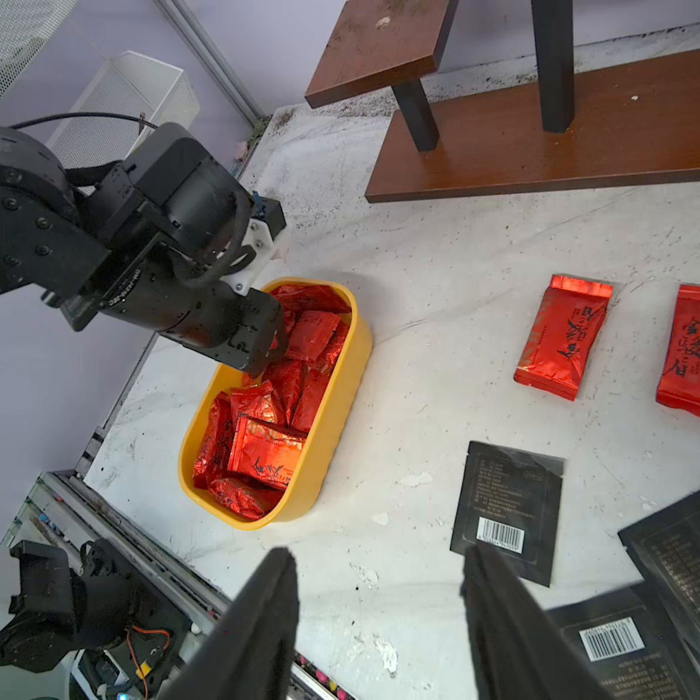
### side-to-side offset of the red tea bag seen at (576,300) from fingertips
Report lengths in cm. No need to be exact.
The left-right offset of the red tea bag seen at (576,300) with respect to the end effector is 18 cm to the right.

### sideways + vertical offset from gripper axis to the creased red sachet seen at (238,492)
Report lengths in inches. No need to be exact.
To center the creased red sachet seen at (238,492) on the tool axis, the gripper moves 5 in to the left and 8 in down.

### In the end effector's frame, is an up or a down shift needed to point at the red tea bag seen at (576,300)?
For pointing at the red tea bag seen at (576,300), the required vertical shift in gripper coordinates is down.

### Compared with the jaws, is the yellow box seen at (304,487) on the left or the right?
To grasp the yellow box seen at (304,487), the jaws have to slide left.

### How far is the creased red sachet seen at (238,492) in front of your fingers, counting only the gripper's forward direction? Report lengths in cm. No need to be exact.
The gripper's remaining advance to be level with the creased red sachet seen at (238,492) is 22 cm.

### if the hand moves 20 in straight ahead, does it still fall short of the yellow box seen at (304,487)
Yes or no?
no

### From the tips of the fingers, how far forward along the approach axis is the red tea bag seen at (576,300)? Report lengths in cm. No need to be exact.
Ignoring sideways offset, the red tea bag seen at (576,300) is ahead of the fingertips along the gripper's pointing direction by 27 cm.

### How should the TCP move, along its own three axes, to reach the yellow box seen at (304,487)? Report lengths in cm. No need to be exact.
Measured from the fingertips in the end effector's frame, the yellow box seen at (304,487) lies 7 cm to the left, 19 cm down and 21 cm forward.

